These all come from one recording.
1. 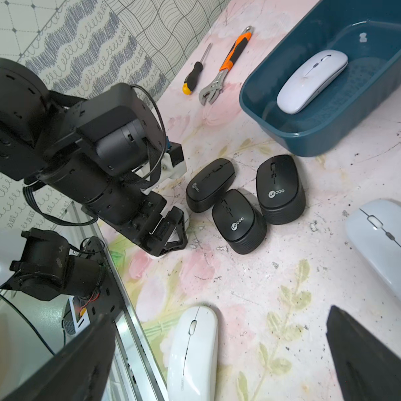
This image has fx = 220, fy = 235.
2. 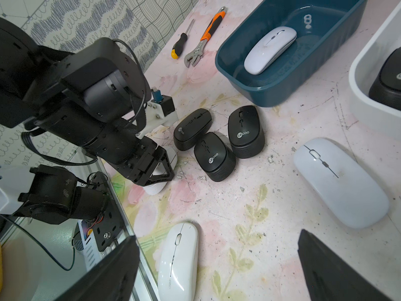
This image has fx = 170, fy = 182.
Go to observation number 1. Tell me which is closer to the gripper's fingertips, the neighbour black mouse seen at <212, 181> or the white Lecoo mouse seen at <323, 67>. the neighbour black mouse
